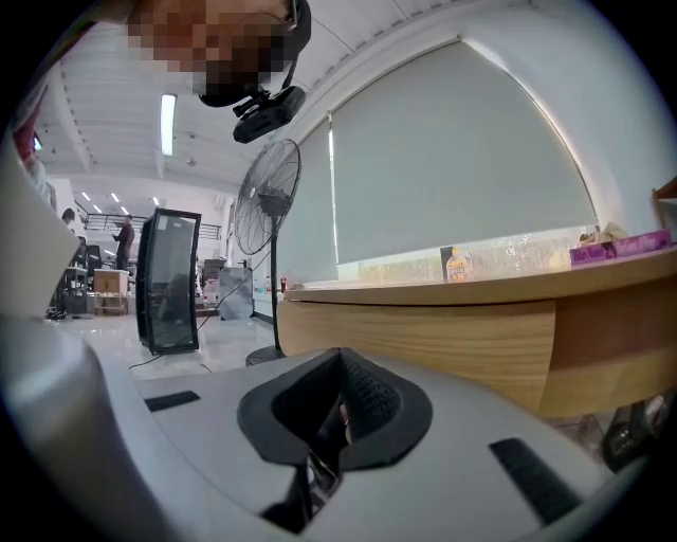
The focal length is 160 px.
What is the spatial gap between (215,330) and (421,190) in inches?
93.70

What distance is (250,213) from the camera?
3.240 feet

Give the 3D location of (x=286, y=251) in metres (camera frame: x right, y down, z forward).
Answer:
(-0.724, -0.241, 2.045)

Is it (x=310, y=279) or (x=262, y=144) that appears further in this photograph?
(x=262, y=144)

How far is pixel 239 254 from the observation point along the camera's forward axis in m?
3.222

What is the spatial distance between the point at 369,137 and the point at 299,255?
139.4cm

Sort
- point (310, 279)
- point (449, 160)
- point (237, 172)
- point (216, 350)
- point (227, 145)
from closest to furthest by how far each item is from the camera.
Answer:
point (449, 160) < point (216, 350) < point (310, 279) < point (227, 145) < point (237, 172)

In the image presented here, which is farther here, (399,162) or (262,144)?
(262,144)

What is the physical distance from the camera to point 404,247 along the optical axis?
0.956 m

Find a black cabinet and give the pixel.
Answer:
(168, 279)

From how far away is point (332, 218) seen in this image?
1437 mm

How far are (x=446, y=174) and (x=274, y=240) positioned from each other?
114.7cm

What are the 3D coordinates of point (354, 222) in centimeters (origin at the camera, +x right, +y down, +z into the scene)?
(11.3, -37.4, 124.5)

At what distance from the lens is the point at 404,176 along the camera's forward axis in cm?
95.0

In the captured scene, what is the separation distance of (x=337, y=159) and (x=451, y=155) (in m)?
1.060

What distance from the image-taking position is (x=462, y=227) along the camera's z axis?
72.0 centimetres

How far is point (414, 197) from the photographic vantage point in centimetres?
91.1

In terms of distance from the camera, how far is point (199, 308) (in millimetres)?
2353
